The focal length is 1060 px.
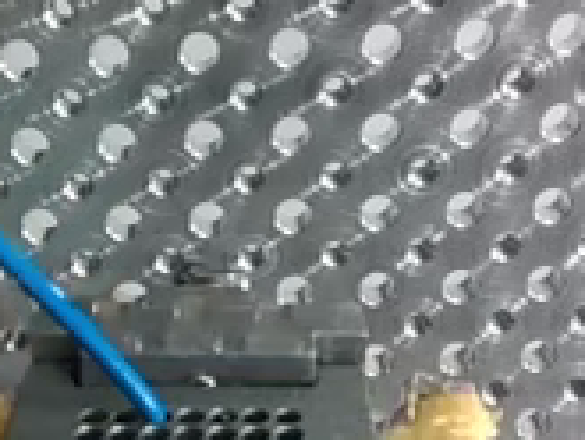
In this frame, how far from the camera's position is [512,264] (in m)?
0.273

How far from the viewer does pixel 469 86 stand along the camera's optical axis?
25.5cm

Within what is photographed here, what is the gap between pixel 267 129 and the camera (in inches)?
10.05

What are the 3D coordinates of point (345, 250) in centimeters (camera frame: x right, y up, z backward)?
(1.3, -0.8, -26.9)

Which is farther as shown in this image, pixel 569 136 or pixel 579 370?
pixel 579 370

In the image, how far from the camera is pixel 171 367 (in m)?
0.131

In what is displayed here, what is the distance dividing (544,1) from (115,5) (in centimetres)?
9.7

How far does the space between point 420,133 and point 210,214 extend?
54mm

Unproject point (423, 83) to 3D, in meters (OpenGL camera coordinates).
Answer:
(0.031, 0.032, -0.257)

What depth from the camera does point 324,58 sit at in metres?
0.250

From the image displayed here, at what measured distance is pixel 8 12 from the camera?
24.1 cm

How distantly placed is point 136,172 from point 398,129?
0.064m

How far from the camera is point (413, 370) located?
0.282 metres

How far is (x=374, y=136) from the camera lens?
259 mm

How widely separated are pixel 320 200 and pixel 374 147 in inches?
0.72

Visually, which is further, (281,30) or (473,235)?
(473,235)
